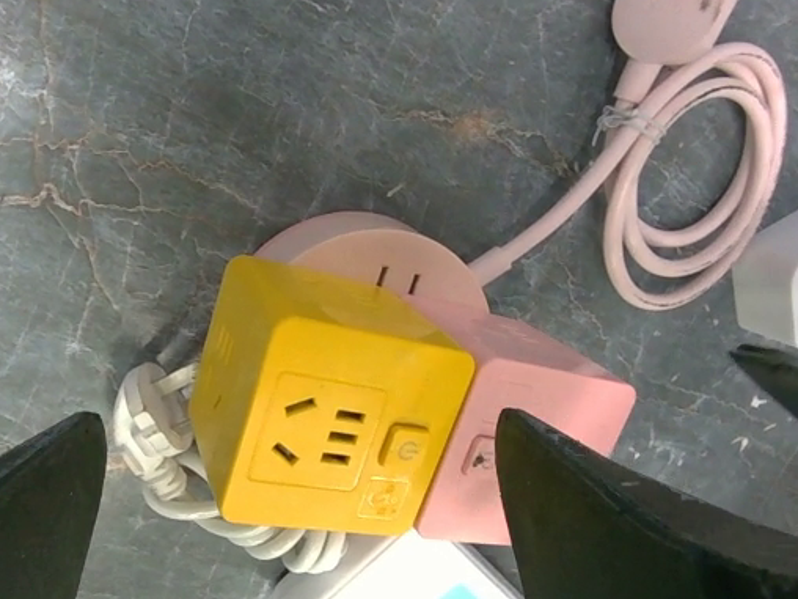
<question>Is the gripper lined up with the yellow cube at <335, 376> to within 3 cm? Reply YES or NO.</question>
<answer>YES</answer>
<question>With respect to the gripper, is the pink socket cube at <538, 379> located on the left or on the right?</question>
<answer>right</answer>
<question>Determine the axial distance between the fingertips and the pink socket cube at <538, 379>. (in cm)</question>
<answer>3.2 cm</answer>
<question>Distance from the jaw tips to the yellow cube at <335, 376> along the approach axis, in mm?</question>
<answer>21 mm</answer>
